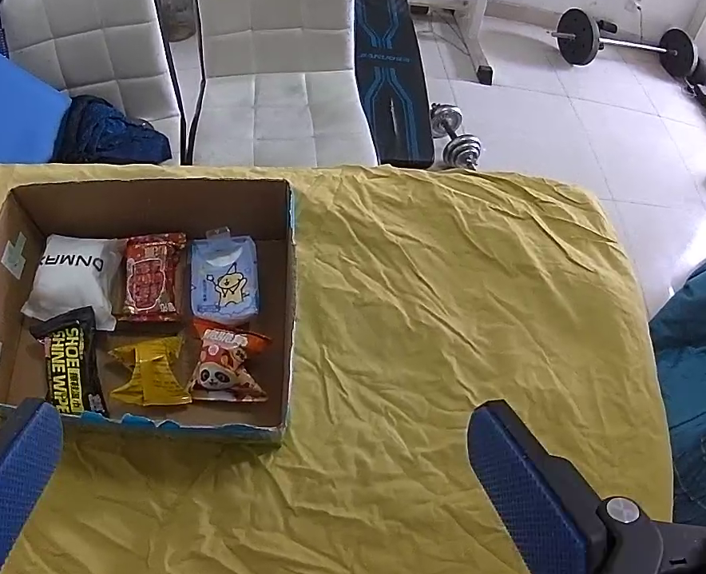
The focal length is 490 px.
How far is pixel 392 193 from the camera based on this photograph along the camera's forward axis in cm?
61.7

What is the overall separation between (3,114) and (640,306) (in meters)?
1.11

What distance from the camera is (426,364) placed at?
0.52 m

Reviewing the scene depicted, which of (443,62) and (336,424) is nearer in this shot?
(336,424)

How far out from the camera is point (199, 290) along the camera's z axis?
48.4 cm

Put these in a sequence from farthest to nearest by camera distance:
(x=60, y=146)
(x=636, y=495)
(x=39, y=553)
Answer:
(x=60, y=146) > (x=636, y=495) > (x=39, y=553)

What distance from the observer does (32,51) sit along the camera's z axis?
0.81 meters

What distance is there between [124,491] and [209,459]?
9.2cm

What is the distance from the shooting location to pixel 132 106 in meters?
0.99

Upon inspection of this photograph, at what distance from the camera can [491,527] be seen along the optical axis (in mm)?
448

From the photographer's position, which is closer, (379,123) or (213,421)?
(213,421)

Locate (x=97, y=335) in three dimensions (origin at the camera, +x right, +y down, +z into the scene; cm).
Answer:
(-27.4, 5.5, 48.0)

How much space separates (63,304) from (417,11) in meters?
2.15

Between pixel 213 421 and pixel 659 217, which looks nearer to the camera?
pixel 213 421

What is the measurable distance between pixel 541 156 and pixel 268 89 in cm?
108.5

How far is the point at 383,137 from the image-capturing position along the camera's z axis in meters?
1.49

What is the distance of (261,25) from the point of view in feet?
3.42

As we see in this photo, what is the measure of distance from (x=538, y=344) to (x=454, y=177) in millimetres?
249

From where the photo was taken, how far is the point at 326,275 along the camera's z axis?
556 millimetres

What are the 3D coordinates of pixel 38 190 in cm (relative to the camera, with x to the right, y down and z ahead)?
(-33.5, -10.3, 44.4)

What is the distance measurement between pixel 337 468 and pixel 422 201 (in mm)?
338

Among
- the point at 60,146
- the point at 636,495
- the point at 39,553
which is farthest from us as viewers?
the point at 60,146

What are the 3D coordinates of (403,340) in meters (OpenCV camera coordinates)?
(0.056, 0.057, 0.533)
